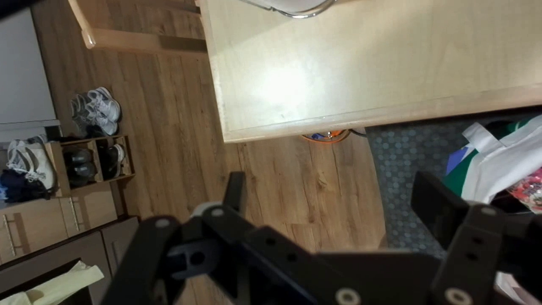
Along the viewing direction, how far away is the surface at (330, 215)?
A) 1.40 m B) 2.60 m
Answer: A) 1.40 m
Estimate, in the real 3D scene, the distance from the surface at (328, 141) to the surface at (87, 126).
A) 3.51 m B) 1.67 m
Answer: B) 1.67 m
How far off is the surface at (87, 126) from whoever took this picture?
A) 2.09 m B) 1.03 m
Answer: A) 2.09 m
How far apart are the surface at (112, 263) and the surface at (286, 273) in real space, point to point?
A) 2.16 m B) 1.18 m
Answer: A) 2.16 m
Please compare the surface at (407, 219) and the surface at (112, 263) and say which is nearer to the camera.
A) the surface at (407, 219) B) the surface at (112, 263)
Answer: A) the surface at (407, 219)
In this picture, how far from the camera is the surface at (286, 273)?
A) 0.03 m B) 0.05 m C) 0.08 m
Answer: C) 0.08 m
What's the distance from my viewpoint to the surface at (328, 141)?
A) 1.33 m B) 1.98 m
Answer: A) 1.33 m
